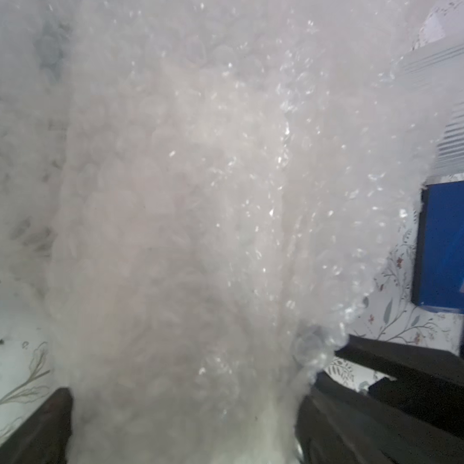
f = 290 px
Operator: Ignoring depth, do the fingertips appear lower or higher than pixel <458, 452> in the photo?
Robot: higher
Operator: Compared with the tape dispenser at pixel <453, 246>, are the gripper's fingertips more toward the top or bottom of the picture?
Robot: bottom
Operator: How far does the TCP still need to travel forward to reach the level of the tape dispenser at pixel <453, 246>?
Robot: 23.6 centimetres
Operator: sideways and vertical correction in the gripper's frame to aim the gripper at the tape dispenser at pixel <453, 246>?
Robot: 30.6 centimetres right / 7.2 centimetres down
